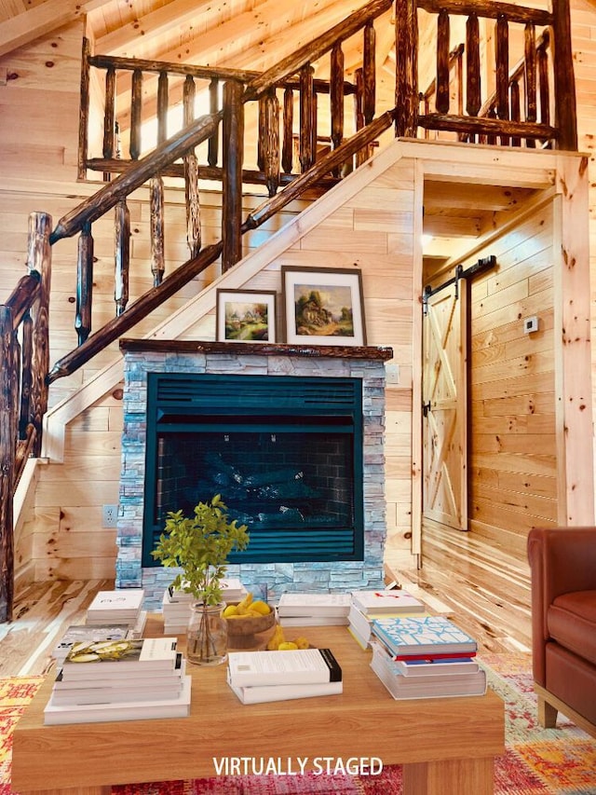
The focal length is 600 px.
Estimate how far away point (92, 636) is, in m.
1.355
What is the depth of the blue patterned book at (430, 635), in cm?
120.5
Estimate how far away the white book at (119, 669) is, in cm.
106.2
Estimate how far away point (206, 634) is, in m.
1.303
